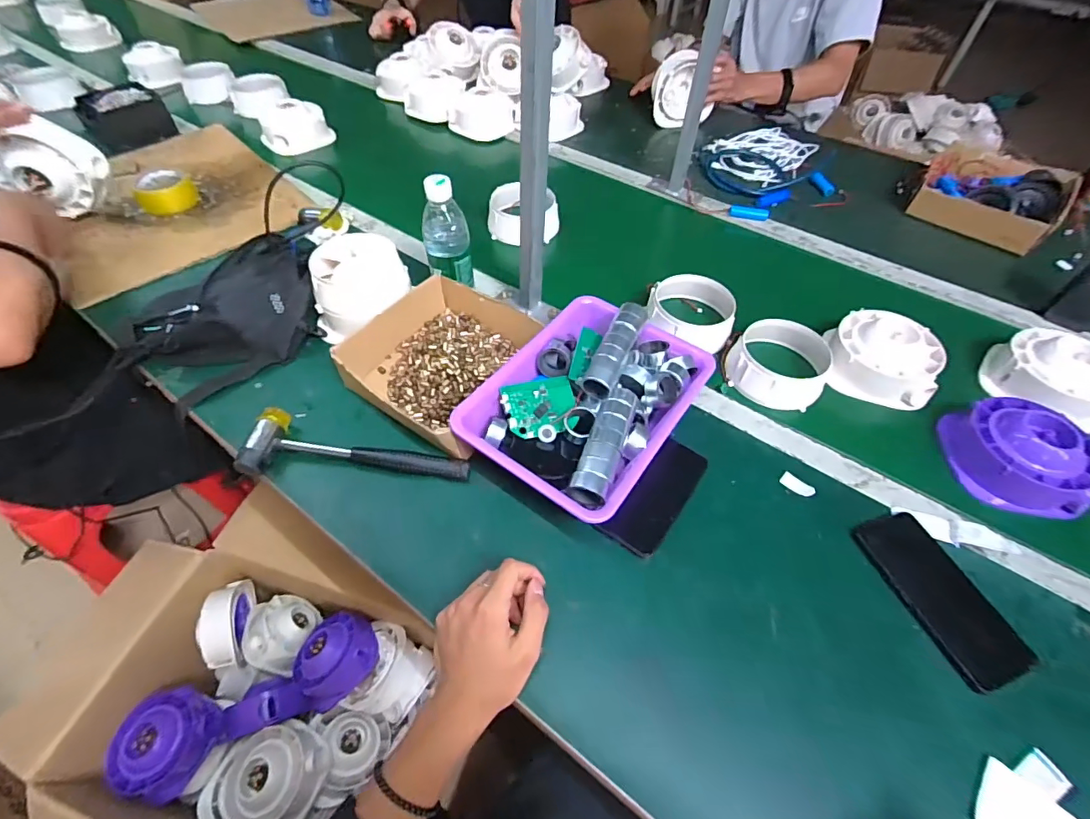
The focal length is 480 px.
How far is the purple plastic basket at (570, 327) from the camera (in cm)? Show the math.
Edges: (650, 321), (534, 490)
Physical span across the line of sight ≈ 24.1 cm
Span in pixels = √((650 − 534)² + (490 − 321)²) = 205 px
Depth = focal length × physical span / span in pixels = 480 × 24.1 / 205 = 56.4 cm
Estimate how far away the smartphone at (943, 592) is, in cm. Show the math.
Edges: (871, 519), (1011, 682)
Physical span across the line of sight ≈ 21.4 cm
Span in pixels = √((1011 − 871)² + (682 − 519)²) = 215 px
Depth = focal length × physical span / span in pixels = 480 × 21.4 / 215 = 47.8 cm
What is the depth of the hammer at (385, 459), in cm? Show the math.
Edges: (235, 458), (470, 465)
Physical span across the line of sight ≈ 27.2 cm
Span in pixels = √((470 − 235)² + (465 − 458)²) = 235 px
Depth = focal length × physical span / span in pixels = 480 × 27.2 / 235 = 55.6 cm
